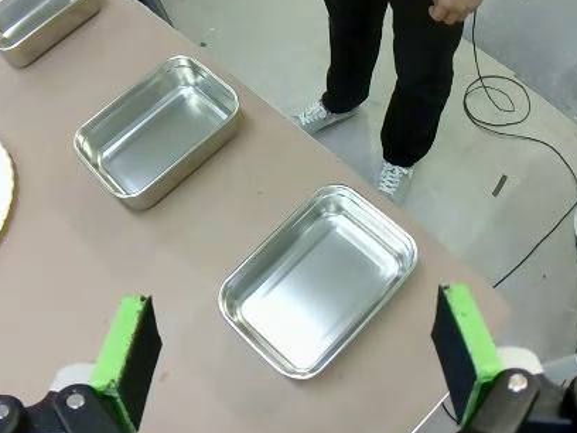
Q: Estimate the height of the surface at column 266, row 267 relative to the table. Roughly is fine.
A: 22 mm
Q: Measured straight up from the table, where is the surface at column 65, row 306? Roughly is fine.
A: 0 mm
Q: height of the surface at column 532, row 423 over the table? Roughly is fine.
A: 432 mm
